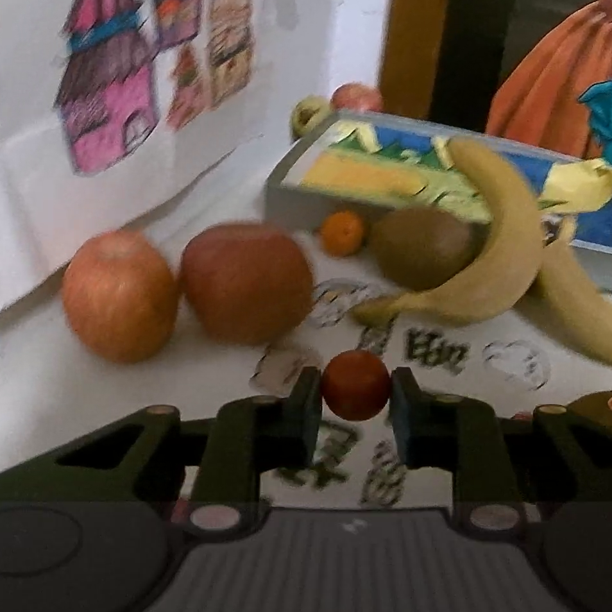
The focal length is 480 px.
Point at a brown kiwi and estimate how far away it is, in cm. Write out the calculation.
Location: (420, 246)
Opposite edges: (380, 267), (464, 222)
Apparent size = √((464 - 380)² + (267 - 222)²) = 95 px
Physical size ≈ 6.1 cm
Distance from the camera = focal length · physical size / apparent size = 480 · 6.1 / 95 = 30.8 cm
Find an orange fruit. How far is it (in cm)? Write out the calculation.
Location: (342, 234)
Opposite edges: (319, 233), (364, 233)
Apparent size = 364 - 319 = 45 px
Physical size ≈ 3.1 cm
Distance from the camera = focal length · physical size / apparent size = 480 · 3.1 / 45 = 33.1 cm
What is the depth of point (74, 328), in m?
0.198
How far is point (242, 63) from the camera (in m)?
0.359
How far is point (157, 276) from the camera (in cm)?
21.1
